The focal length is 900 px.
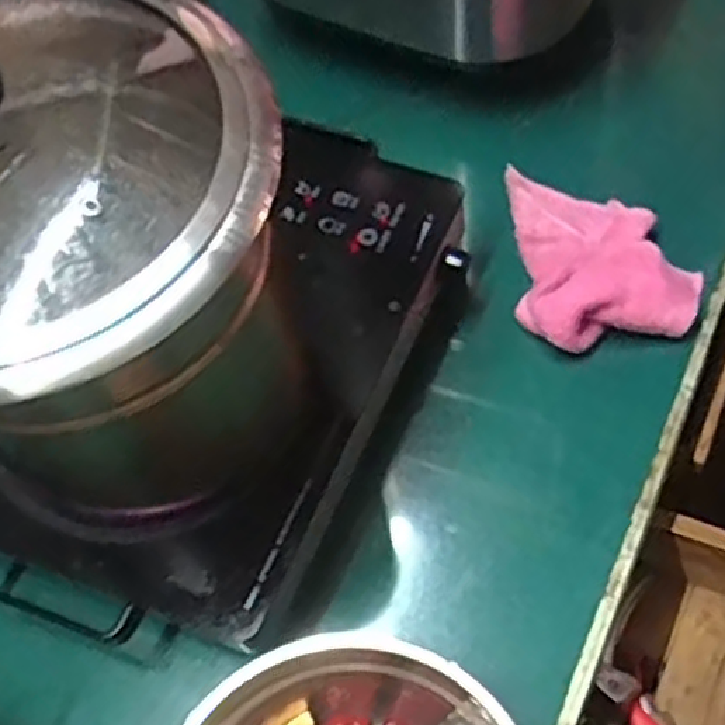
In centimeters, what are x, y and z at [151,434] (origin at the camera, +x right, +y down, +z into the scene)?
(-13.6, 5.2, 60.6)

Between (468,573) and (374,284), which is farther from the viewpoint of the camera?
(374,284)

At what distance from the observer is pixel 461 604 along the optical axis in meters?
0.619

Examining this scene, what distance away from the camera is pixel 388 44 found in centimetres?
89.4

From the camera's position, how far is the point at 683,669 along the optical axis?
72.4cm

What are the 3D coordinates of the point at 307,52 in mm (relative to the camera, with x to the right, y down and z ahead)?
(-48, -287, 950)

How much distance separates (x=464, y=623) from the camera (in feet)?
2.009

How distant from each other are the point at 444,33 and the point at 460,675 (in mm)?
579

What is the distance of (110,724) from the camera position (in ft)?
2.014

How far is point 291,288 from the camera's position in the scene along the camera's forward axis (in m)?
0.706

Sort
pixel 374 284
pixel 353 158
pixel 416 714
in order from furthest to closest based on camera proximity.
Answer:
pixel 353 158
pixel 374 284
pixel 416 714

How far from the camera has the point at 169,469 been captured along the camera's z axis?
608 mm

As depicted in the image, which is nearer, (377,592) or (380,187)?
(377,592)

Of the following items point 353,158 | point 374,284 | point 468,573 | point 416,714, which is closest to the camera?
point 416,714

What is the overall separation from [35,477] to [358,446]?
21.0cm

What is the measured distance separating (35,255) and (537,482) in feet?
1.207

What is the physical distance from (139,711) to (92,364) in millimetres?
293

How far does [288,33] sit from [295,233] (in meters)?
0.300

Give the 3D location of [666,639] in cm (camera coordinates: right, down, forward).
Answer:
(26.5, 24.2, 73.4)

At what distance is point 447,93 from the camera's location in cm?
90.8

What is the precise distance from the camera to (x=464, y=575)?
2.067 feet

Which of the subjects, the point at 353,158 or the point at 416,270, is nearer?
the point at 416,270

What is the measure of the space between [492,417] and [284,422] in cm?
17.6
